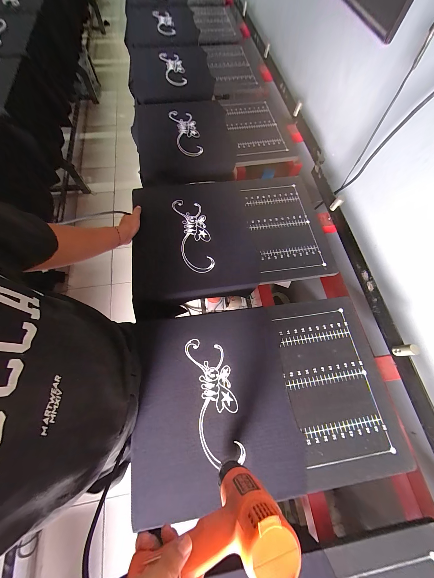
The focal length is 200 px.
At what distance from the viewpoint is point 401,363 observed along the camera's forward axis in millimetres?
522

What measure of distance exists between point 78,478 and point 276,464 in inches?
14.67

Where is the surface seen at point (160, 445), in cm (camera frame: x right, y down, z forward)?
(-12.1, 33.8, 43.7)

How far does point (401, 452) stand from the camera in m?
0.448

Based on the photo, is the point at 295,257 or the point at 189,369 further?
the point at 295,257

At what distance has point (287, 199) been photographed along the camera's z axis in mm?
711

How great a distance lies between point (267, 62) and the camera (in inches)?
42.11

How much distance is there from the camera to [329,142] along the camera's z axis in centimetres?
85.3

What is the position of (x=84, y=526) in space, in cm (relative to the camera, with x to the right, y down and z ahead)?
(-65.9, 118.2, 100.8)

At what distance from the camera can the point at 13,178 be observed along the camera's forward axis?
1.115m

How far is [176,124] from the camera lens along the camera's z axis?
2.882ft

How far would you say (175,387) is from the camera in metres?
0.477

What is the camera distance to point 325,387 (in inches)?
19.21

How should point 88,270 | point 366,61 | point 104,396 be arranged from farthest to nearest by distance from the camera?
1. point 88,270
2. point 366,61
3. point 104,396

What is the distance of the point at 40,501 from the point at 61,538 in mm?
1345

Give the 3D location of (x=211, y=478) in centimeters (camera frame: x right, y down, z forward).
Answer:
(-1.2, 38.6, 41.2)

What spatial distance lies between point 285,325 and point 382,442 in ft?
1.059

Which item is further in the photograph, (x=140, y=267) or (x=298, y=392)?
(x=140, y=267)

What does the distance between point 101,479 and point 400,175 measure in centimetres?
100.9

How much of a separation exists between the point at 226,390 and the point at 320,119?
1082 mm

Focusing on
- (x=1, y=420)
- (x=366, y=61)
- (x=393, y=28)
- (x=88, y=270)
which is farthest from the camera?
(x=88, y=270)

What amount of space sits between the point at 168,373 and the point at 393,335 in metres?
0.581

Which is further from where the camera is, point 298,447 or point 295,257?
point 295,257
